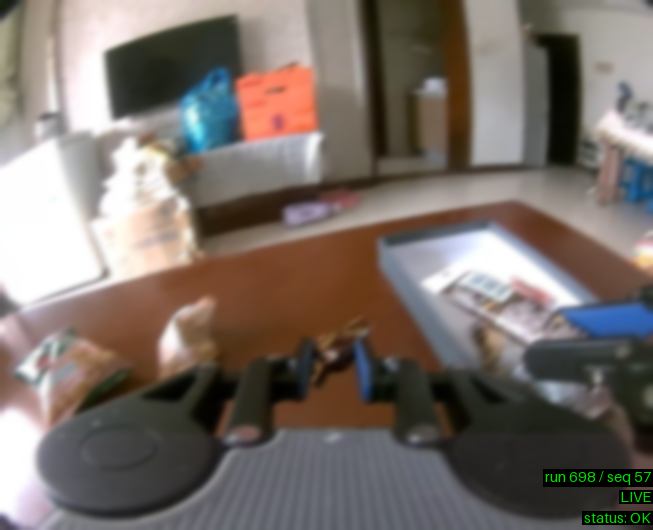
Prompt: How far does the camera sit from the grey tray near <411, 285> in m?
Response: around 0.30 m

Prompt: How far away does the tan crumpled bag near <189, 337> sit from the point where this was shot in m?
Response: around 0.25 m

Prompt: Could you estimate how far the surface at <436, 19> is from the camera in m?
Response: around 2.74 m

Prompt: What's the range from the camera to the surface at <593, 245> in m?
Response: around 0.39 m

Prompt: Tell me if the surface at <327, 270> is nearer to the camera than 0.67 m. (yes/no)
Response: yes

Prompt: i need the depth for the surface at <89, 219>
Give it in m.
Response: around 1.29 m

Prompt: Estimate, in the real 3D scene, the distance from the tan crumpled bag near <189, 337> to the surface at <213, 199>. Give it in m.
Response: around 1.52 m

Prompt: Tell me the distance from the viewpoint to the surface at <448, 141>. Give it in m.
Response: around 2.62 m

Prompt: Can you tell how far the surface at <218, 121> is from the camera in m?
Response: around 1.45 m

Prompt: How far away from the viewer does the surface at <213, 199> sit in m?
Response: around 1.59 m

